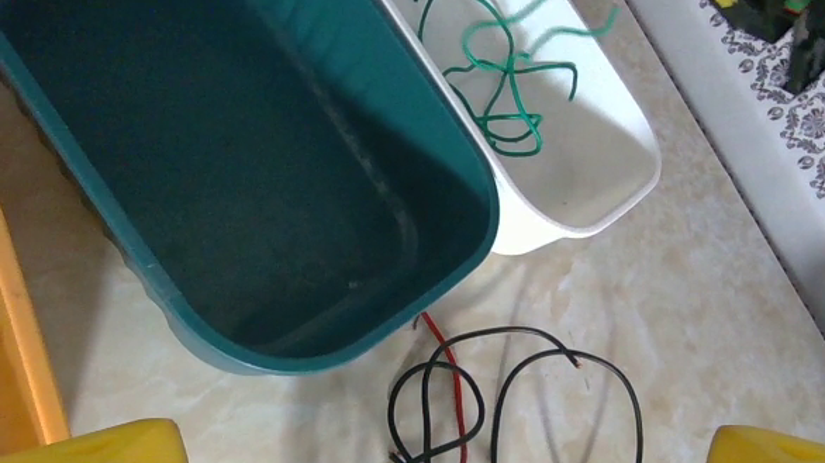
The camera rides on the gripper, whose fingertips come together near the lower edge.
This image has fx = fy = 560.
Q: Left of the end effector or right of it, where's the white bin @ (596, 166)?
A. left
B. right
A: B.
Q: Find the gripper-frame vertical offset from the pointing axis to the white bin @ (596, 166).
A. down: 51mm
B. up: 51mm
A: A.
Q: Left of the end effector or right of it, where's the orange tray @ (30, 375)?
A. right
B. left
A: B.
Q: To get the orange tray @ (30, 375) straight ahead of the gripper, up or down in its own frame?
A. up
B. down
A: B.
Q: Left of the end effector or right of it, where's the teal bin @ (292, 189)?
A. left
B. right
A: A.
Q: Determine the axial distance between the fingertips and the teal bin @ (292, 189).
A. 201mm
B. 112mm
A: A.
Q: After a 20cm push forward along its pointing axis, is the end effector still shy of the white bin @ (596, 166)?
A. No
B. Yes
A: B.
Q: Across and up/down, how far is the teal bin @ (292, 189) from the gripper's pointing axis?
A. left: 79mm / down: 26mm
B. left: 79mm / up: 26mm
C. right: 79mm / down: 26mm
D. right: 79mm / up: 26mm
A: A.
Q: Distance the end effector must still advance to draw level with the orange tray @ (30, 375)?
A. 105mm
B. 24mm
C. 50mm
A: C.
